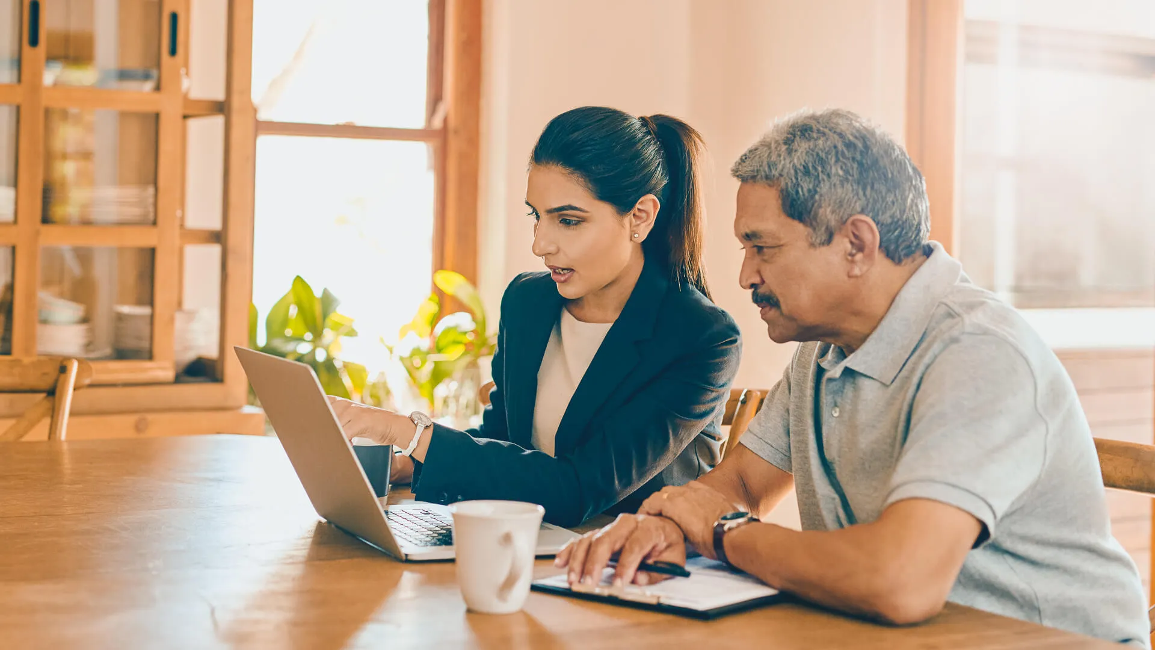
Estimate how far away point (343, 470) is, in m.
1.201
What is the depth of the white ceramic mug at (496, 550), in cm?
93.0
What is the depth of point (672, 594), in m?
1.009
